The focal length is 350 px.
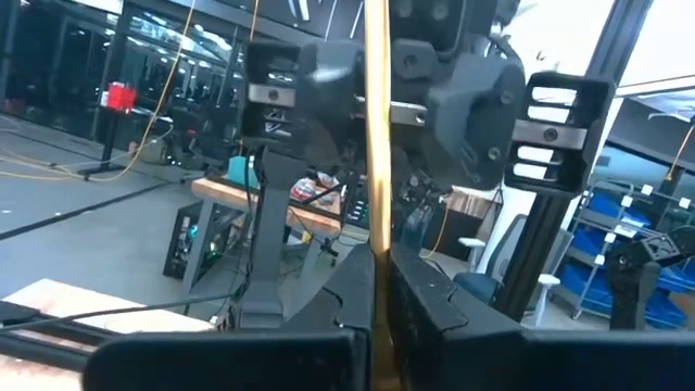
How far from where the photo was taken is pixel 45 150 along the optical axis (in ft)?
13.580

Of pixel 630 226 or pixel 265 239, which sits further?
pixel 630 226

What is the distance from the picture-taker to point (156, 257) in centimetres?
267.6

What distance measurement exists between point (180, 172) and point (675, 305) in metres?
6.358

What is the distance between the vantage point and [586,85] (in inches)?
6.52

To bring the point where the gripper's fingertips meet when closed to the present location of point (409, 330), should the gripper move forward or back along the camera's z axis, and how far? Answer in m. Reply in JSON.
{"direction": "back", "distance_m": 0.035}

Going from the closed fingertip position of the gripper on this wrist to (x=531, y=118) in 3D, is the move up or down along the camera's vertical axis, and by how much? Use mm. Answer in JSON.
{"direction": "up", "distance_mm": 59}

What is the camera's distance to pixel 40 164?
370.5 centimetres

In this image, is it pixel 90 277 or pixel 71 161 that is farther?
pixel 71 161

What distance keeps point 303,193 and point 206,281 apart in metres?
0.861

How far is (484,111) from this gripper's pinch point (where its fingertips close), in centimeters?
9.6

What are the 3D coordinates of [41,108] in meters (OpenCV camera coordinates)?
(-3.918, -1.156, 4.429)

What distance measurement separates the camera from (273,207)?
20.32 inches

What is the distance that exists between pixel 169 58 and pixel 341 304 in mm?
5074

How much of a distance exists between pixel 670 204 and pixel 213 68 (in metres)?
5.544

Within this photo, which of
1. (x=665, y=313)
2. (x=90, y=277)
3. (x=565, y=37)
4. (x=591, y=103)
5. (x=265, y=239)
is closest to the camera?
(x=591, y=103)

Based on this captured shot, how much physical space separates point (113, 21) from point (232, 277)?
3.868 meters

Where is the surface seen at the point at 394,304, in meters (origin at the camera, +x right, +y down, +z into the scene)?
(0.011, 0.026, 0.086)

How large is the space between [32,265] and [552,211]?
109.90 inches

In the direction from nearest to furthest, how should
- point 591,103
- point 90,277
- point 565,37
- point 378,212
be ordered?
1. point 378,212
2. point 591,103
3. point 90,277
4. point 565,37

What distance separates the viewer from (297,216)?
5.912 feet

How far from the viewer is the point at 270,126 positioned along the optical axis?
8.25 inches

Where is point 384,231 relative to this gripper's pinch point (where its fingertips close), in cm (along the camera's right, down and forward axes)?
(0.0, -1.0, -1.3)

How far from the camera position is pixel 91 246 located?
2558 mm

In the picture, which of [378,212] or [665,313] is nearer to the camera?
[378,212]

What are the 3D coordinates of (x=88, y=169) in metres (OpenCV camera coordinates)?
(-2.987, -0.331, 3.983)

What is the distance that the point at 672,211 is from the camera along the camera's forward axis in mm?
3899
